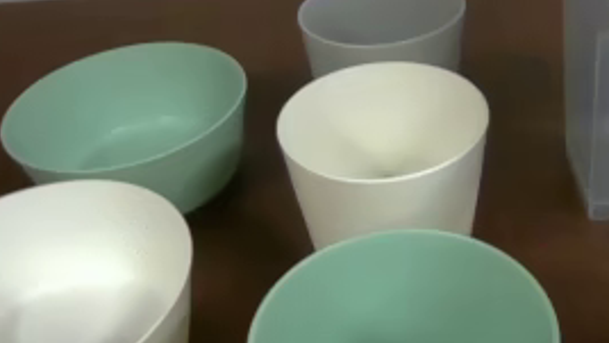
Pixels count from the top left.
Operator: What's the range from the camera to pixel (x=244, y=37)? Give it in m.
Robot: Depth: 0.527 m.
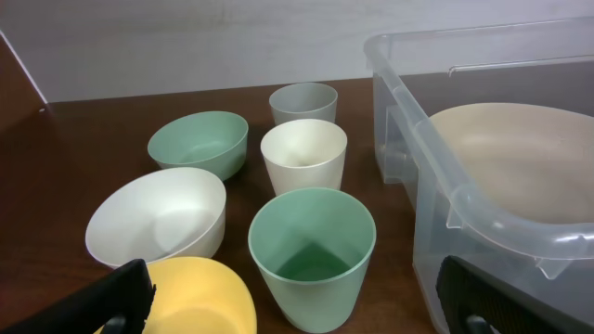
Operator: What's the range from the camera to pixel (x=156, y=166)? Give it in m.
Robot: Depth: 0.405 m.
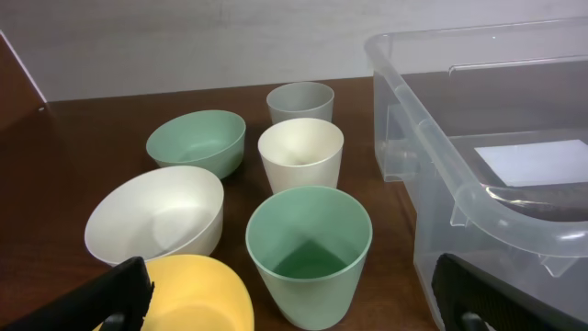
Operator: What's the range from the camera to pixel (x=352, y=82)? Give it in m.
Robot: Depth: 0.567 m.
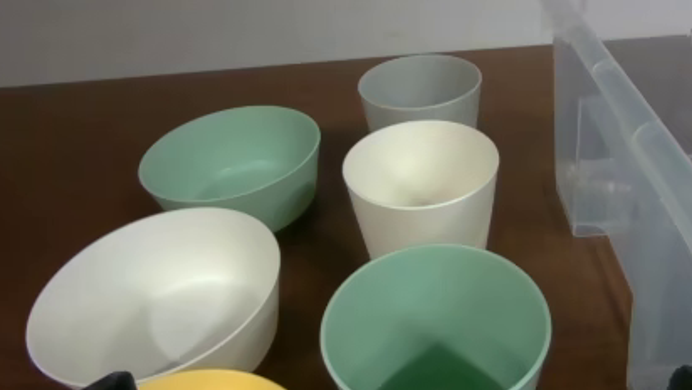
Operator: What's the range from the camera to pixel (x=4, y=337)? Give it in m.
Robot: Depth: 0.336 m.
